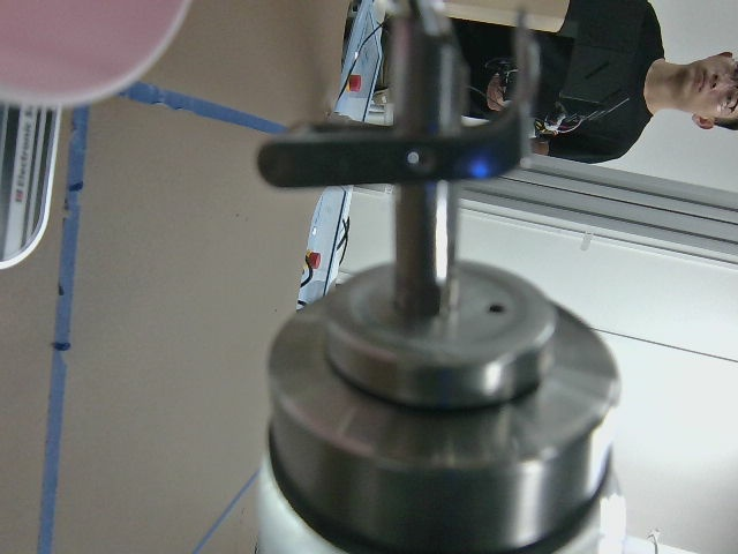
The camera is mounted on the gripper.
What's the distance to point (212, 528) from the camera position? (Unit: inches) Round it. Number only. 21
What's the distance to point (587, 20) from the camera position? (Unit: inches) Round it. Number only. 44
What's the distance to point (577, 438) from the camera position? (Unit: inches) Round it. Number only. 5
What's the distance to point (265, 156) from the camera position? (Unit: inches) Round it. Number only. 4
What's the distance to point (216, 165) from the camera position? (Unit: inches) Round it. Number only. 15
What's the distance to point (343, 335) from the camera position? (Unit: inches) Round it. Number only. 5
